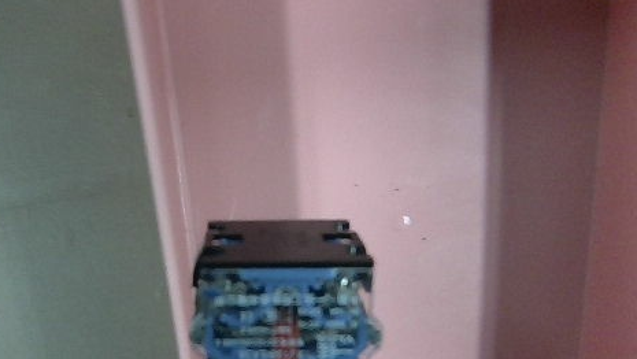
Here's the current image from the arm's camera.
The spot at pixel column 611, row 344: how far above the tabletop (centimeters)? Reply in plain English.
Its height is 2.0 cm.

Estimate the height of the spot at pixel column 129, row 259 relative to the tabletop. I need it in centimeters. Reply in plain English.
It's 0.0 cm up.

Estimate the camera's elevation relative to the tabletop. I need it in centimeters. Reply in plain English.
It's 31.7 cm up.

